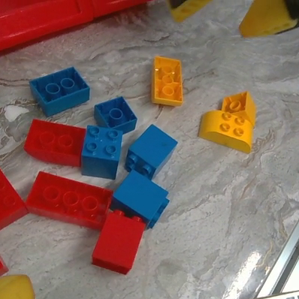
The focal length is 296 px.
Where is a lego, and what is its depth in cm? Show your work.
Position in the image: (103, 152)
Edge pixels: (97, 177), (105, 128)
Size in pixels = sqrt((105 - 97)^2 + (177 - 128)^2) = 50 px
Actual size ≈ 4.7 cm
Depth = focal length * actual size / size in pixels = 296 * 4.7 / 50 = 27.8 cm
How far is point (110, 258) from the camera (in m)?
0.223
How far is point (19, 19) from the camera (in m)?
0.288
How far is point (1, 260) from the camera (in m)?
0.222
